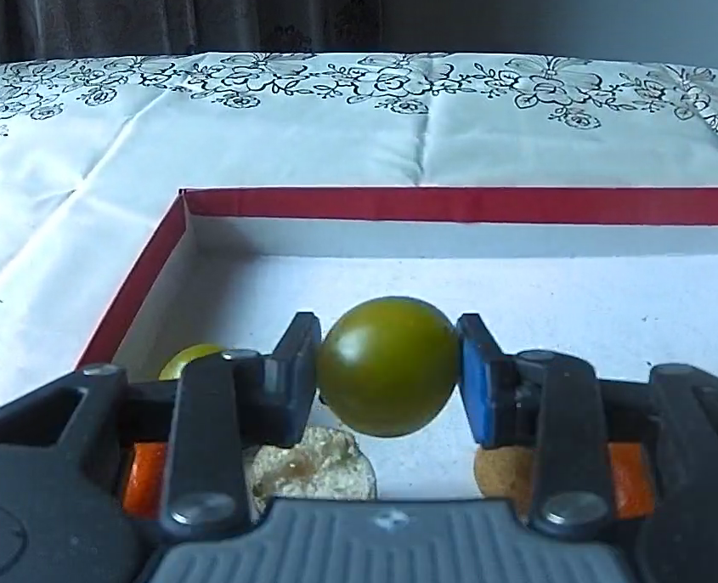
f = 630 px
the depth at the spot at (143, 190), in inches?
The depth of the spot at (143, 190) is 13.4 inches.
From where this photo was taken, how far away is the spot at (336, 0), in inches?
The estimated depth of the spot at (336, 0) from the camera is 44.1 inches.
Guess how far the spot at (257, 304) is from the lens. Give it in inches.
Measured from the camera, the spot at (257, 304) is 10.5 inches away.
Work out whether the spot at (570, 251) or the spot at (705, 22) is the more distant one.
Comparing the spot at (570, 251) with the spot at (705, 22), the object at greater depth is the spot at (705, 22).
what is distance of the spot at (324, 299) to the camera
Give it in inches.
The spot at (324, 299) sits 10.6 inches from the camera.
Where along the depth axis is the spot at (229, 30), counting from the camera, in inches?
The camera is separated from the spot at (229, 30) by 33.4 inches.
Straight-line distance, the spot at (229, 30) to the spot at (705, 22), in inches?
The direct distance between the spot at (229, 30) and the spot at (705, 22) works out to 29.5 inches.
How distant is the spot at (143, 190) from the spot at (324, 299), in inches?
In the real scene, the spot at (324, 299) and the spot at (143, 190) are separated by 5.6 inches, point to point.
